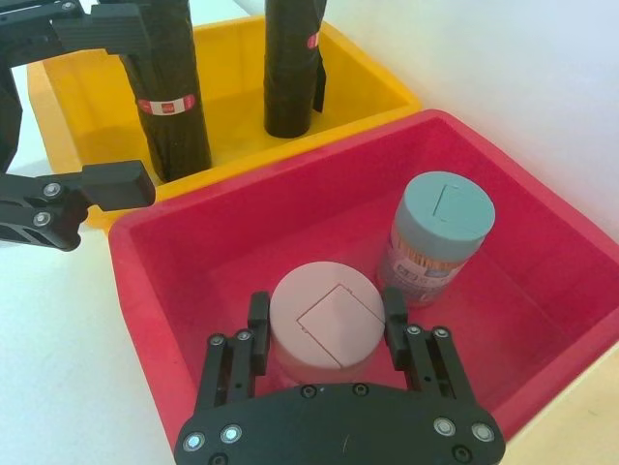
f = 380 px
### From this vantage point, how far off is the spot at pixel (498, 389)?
Roughly 22.3 centimetres from the viewpoint.

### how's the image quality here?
Bright and a bit soft, with washed-out whites

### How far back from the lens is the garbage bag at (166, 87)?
Around 22.9 centimetres.

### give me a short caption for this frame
A black gripper closes around a pink-lidded container in a red bin, next to a yellow bin holding black rolls.

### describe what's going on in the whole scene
Two plastic bins, one red and one yellow, sit side by side against a white wall. The red one holds a container with a pale pink lid, which is between the jaws of a black gripper, and another with a grey-blue lid. Two black rolls with red and white labels stand in the yellow bin, and part of another black mechanism shows at the left edge.

